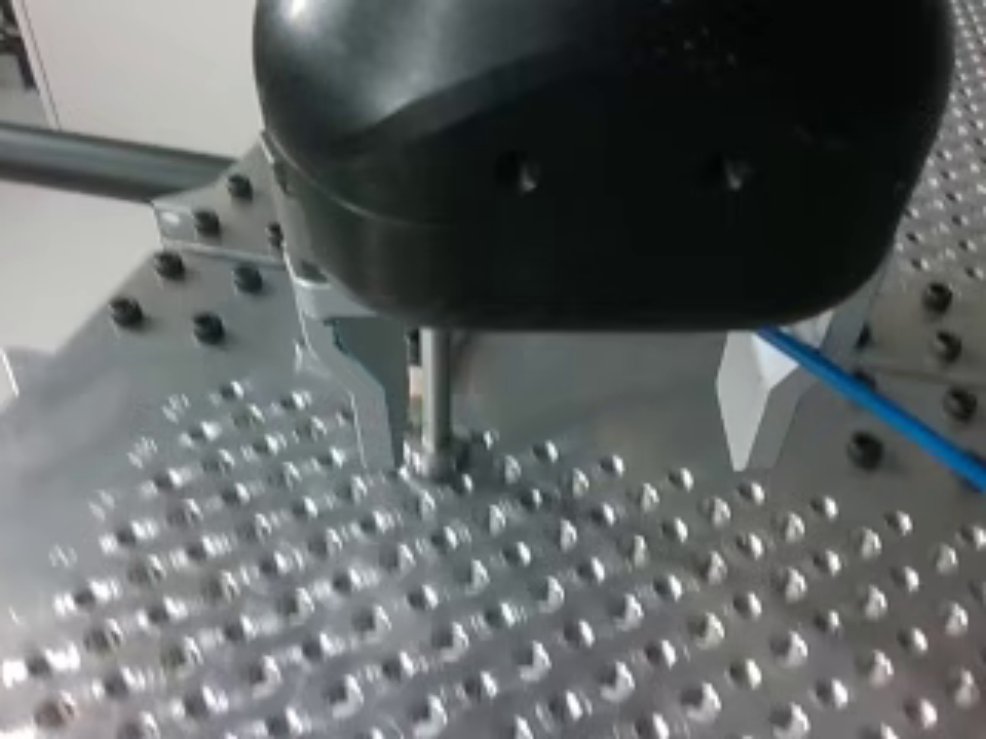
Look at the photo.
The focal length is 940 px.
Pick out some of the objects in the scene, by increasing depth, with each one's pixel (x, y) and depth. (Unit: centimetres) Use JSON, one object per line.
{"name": "black bolt", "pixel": [864, 451], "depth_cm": 27.6}
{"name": "black bolt", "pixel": [959, 404], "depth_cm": 29.3}
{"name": "black bolt", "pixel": [207, 327], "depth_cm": 31.4}
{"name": "black bolt", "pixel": [947, 346], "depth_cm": 31.7}
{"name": "black bolt", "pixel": [124, 309], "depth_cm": 32.1}
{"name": "black bolt", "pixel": [248, 278], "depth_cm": 33.5}
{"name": "black bolt", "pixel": [167, 263], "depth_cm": 33.8}
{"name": "black bolt", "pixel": [938, 297], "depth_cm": 33.9}
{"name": "black bolt", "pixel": [204, 220], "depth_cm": 36.6}

